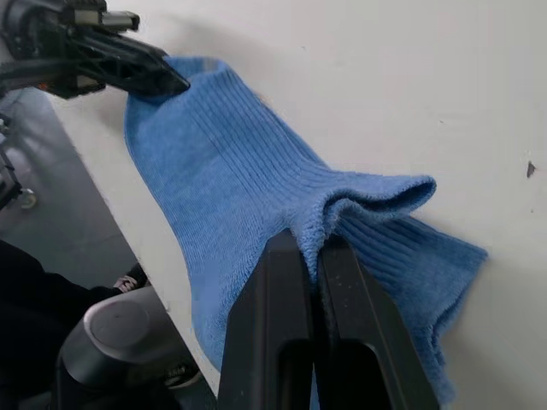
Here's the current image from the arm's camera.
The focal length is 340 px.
What is the depth value of the point at column 457, row 293? (Unit: inches)
4.9 inches

From this vantage point, how far off is the point at column 524, row 96? (Unit: inches)
5.9 inches

The point at column 444, row 328 — depth? (Unit: inches)
4.8 inches

depth from camera for the point at column 355, row 189
(Unit: inches)
3.7 inches

If I drew a straight line from the point at column 120, row 308 to the point at column 524, row 96, how long would it be? (Unit: inches)
15.0 inches

